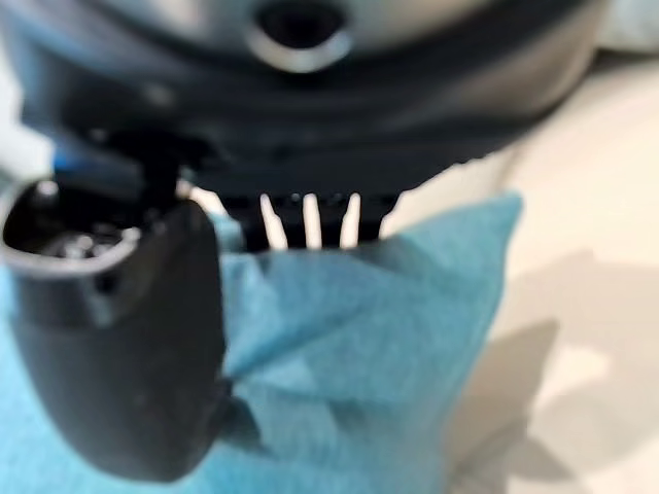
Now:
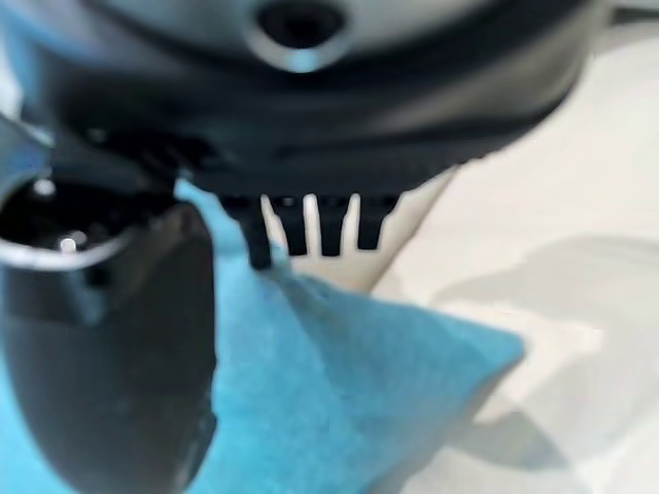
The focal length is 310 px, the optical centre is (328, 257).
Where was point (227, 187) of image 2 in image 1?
on the gripper
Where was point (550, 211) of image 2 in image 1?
[633, 190]
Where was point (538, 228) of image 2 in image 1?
[626, 209]
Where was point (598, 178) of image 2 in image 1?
out of view
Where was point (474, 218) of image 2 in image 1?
[532, 213]
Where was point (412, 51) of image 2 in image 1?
on the gripper
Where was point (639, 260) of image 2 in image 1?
out of view
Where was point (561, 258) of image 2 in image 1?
out of view
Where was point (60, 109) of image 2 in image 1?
on the gripper
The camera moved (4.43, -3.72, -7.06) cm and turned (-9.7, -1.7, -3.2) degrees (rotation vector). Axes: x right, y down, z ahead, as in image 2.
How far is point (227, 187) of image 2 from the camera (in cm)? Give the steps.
Same point in image 1: it moves with the camera, so can't triangulate
Depth by eye ≈ 7.3 cm
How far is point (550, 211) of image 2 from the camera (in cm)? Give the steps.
Same point in image 1: (633, 190)
Lens distortion: small
With the camera's turn undone = (633, 190) rotated by (9.7, 1.7, 3.2) degrees = (673, 149)
Shift in x = 673 − 550 = 123 px
Pixels from centre = 673 − 328 = 345 px
Depth = (focal length × move right − pixels from centre × move ahead) / shift = (310 × 4.43 − 345 × (-7.06)) / 123 = (1373.3 − (-2435.7)) / 123 = 3809 / 123 = 31.0 cm
